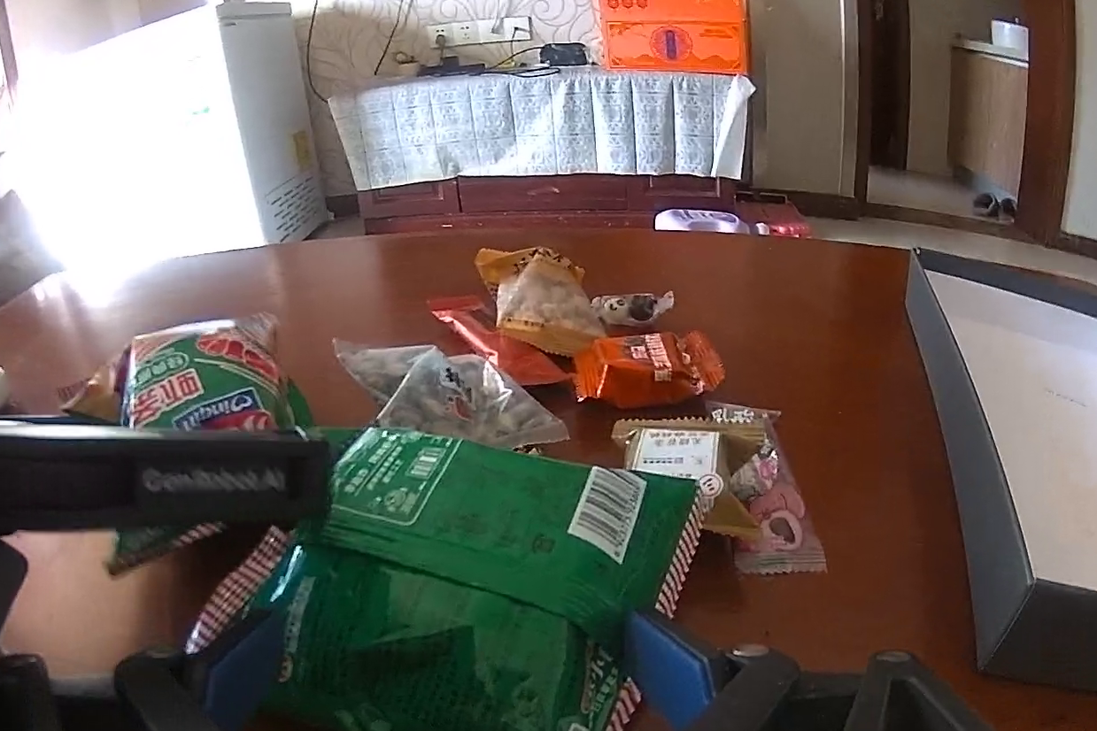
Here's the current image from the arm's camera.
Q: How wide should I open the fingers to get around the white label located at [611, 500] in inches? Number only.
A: 0.6
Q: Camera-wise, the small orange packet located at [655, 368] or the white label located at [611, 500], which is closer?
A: white label
